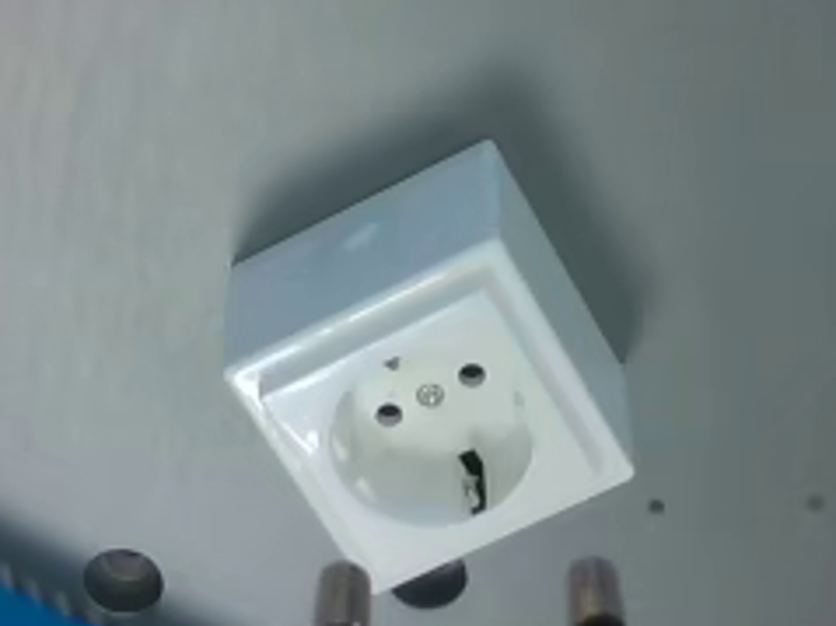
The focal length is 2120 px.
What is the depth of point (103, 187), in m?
0.44
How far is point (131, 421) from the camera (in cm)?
46.7
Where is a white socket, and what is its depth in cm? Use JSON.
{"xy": [424, 368], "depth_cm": 42.1}
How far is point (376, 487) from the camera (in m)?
0.42
